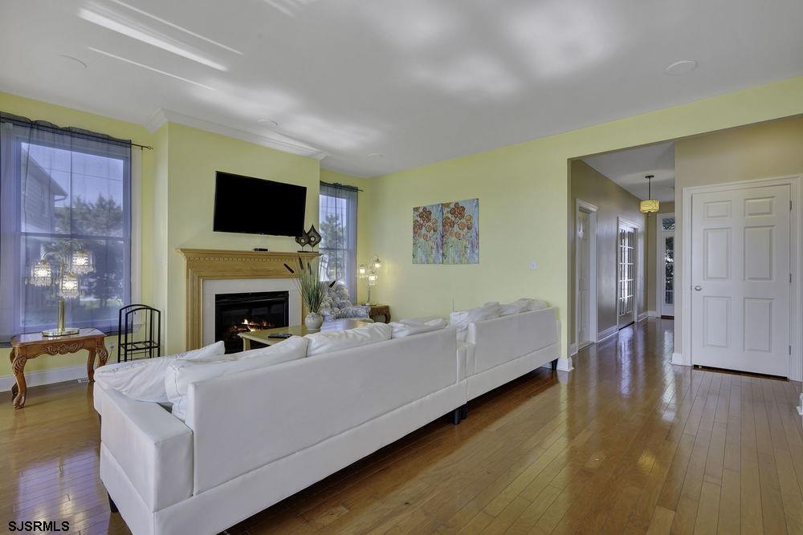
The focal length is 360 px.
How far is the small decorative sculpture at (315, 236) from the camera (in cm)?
496.0
